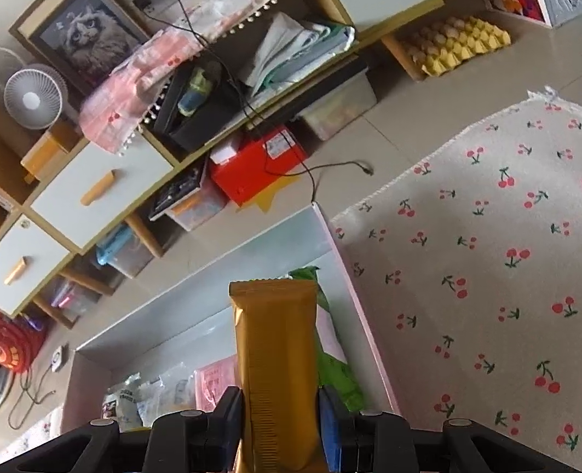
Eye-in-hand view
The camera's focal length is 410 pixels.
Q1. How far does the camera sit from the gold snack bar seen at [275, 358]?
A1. 12.2 cm

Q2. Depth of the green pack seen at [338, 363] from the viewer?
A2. 19.6 cm

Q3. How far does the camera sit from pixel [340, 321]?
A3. 25.1 cm

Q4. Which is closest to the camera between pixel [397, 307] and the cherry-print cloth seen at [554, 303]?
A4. the cherry-print cloth seen at [554, 303]

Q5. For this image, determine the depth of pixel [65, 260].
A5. 102.6 cm

